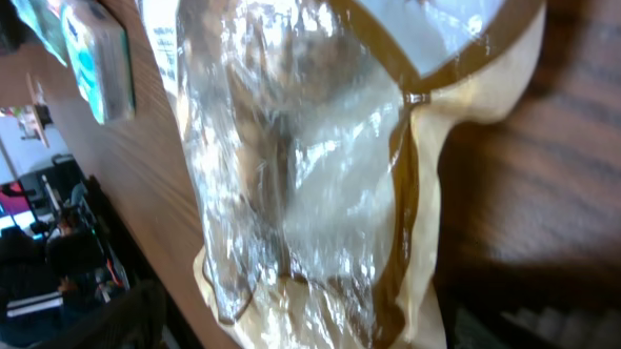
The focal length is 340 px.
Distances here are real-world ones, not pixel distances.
What's the straight distance from the point at 601,225 over to the point at 127,345? Tell me briefly.

10 cm or so.

farther from camera: the point at 175,221 or the point at 524,281? Answer in a sentence.

The more distant is the point at 175,221.

At what distance from the camera does the point at 72,99 appear? Tell me briefly.

About 49 cm.

farther from camera: the point at 71,23 or the point at 436,128? Tell me briefly.

The point at 71,23.

depth of the point at 601,225
Answer in a sentence.

Its depth is about 6 cm.

